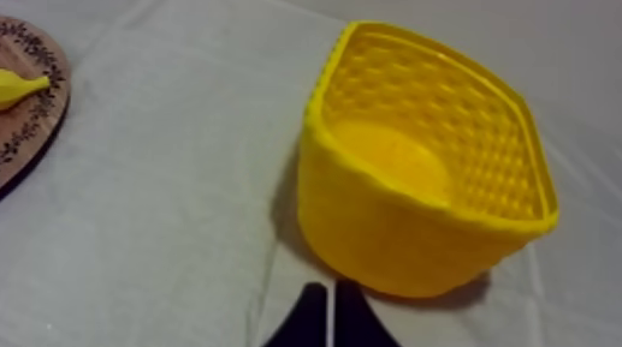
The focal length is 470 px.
Query: Depth reading at the spot at (x=605, y=136)? I need it in cm. Leave out the unit.
Result: 64.8
Query: Work out whether the spot at (x=67, y=142) or the spot at (x=503, y=67) is the more distant one.
Result: spot at (x=503, y=67)
Query: What's the camera depth reading for the spot at (x=563, y=73)? I need it in cm. Leave out the unit.
Result: 60.9
Query: Where along the depth axis is the spot at (x=390, y=76), counting from the camera? I need it in cm. Leave out the unit.
Result: 42.0
